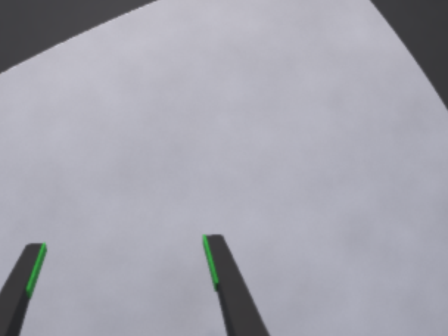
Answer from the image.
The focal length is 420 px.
**Question:** How far is the spot at (76, 326) from me, looking through this camera? Give it in mm. Tell me briefly.
**Answer:** Somewhere near 168 millimeters.

**Question:** Is the distance from the camera to the spot at (427, 21) smaller than the distance from the camera to the spot at (179, 184)? Reply YES or NO.
**Answer:** NO

**Question:** Work out how far the spot at (100, 172) is from the camera's viewpoint. Give it in mm. Tell me briefly.
**Answer:** 189 millimeters from the camera.

**Question:** Need depth of the spot at (206, 95) from the camera. Give it in mm. Tell me briefly.
**Answer:** Around 207 millimeters.

**Question:** what is distance of the spot at (205, 74) to the camera
Give it in mm. Answer in a sentence.
**Answer:** That's 210 millimeters.

**Question:** For this image, determine the depth of the spot at (3, 269). Give it in mm. Tell me briefly.
**Answer:** 171 millimeters.

